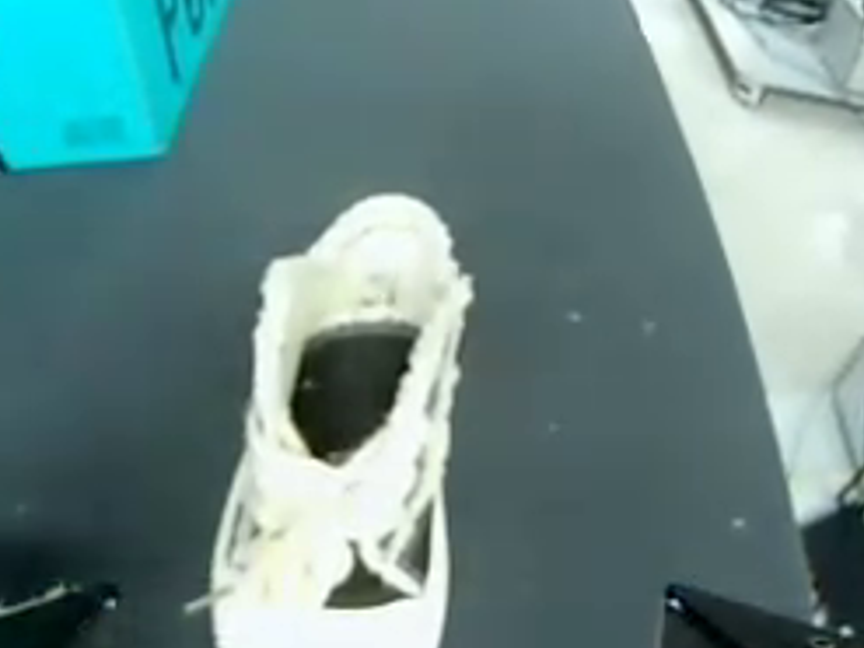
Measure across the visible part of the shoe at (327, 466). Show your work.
Real size ≈ 8.0 cm
Opposite edges: (241, 460), (444, 476)
Size in the image = √((444 - 241)² + (476 - 460)²) = 204 px
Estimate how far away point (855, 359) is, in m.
1.02
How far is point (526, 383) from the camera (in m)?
0.39
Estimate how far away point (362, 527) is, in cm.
26.3
